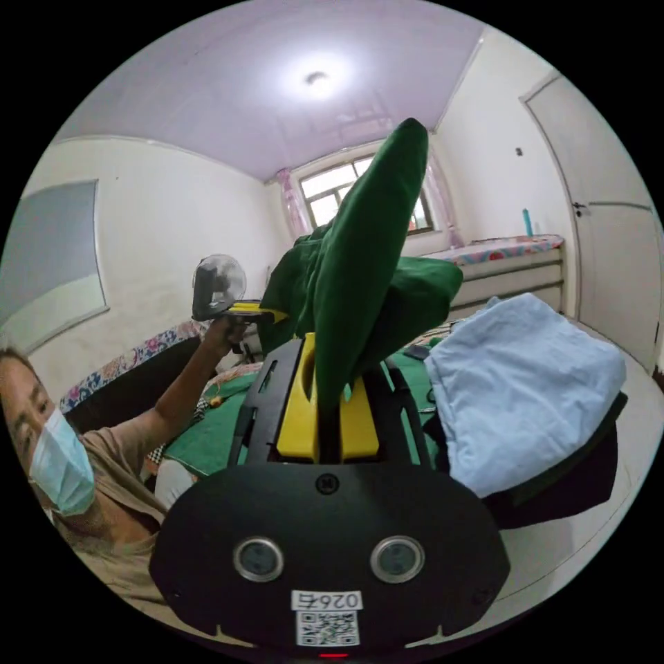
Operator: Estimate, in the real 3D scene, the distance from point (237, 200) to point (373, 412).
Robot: 3.61 meters.
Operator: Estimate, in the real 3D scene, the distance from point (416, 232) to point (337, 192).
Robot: 1.77 meters.
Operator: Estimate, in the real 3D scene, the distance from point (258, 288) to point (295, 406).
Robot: 3.06 meters.
